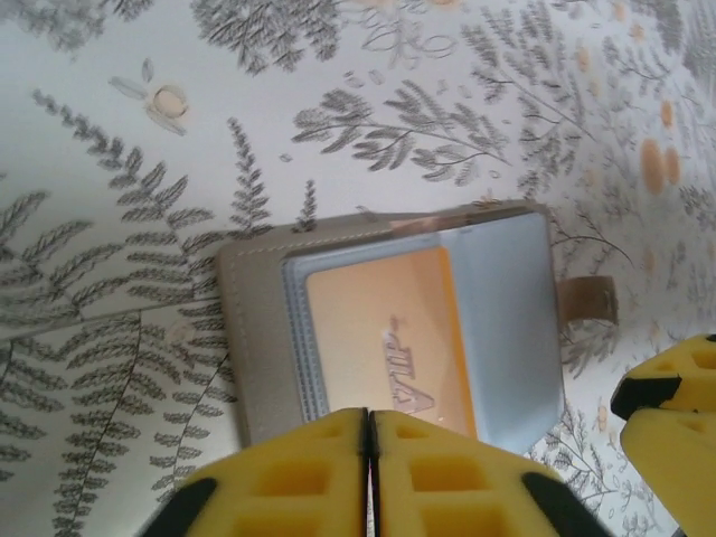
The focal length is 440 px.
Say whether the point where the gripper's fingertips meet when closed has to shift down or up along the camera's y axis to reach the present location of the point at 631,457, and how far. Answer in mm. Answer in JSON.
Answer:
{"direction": "down", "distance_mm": 20}

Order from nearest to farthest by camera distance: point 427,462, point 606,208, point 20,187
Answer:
point 427,462, point 20,187, point 606,208

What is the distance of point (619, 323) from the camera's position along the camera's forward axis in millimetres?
259

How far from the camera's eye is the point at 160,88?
10.8 cm

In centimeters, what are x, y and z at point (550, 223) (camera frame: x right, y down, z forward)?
(9.4, -2.3, 21.7)

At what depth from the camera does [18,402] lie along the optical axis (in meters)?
0.089

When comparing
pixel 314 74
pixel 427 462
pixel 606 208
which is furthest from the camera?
pixel 606 208

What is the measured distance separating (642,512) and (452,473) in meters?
0.284

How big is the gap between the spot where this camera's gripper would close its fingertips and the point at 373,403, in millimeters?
40

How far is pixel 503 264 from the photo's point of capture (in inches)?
6.97

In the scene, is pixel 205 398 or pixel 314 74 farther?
pixel 314 74

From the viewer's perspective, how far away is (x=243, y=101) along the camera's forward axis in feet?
0.398

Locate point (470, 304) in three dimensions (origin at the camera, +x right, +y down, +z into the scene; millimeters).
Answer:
(41, 13, 163)

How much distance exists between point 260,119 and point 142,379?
76mm

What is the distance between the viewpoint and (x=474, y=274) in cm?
16.4

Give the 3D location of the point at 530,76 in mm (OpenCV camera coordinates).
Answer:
(82, -94, 211)

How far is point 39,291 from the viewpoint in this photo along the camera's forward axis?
92 mm

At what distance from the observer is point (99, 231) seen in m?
0.099

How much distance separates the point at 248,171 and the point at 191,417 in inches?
2.64

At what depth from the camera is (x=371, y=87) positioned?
0.491 ft

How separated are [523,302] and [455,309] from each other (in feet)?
0.145

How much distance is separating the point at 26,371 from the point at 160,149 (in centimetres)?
5.8

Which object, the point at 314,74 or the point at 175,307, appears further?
the point at 314,74

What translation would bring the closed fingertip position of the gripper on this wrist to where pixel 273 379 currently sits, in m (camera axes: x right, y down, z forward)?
(-0.026, -0.004, 0.026)

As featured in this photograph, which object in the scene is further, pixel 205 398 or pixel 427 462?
pixel 205 398

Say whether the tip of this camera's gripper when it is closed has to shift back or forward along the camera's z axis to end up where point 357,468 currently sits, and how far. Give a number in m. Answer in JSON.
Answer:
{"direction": "back", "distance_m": 0.029}

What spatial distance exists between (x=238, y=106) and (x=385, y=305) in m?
0.072
